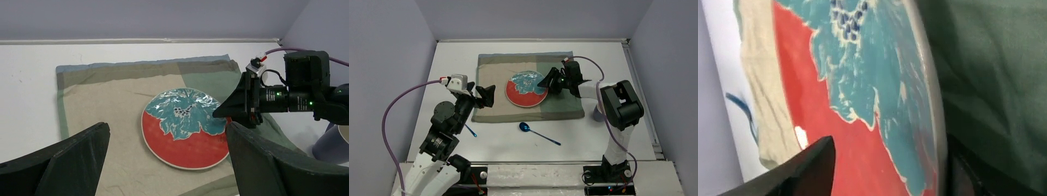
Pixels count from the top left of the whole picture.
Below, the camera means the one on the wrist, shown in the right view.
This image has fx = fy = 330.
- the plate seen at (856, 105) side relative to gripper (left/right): left
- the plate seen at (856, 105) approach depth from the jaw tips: 4.5 centimeters
